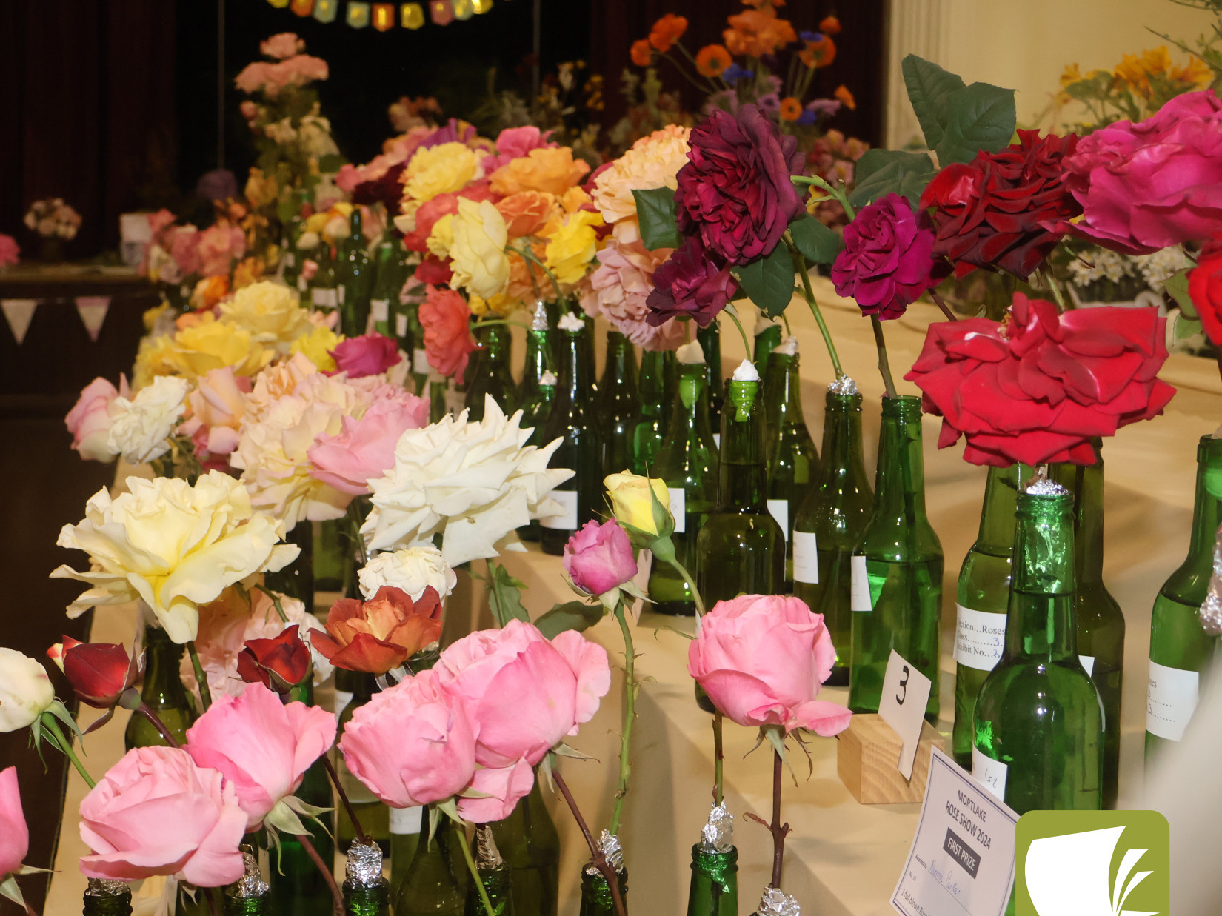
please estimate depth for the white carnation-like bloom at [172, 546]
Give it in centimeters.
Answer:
117.2 cm.
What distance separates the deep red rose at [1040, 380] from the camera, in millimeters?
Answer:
927 mm.
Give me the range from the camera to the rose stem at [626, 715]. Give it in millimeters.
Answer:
1078 mm.
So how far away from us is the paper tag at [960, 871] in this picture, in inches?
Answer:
41.1 in.
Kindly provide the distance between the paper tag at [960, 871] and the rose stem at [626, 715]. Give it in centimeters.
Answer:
17.8 cm.
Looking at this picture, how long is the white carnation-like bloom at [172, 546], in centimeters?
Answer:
12.7 cm.
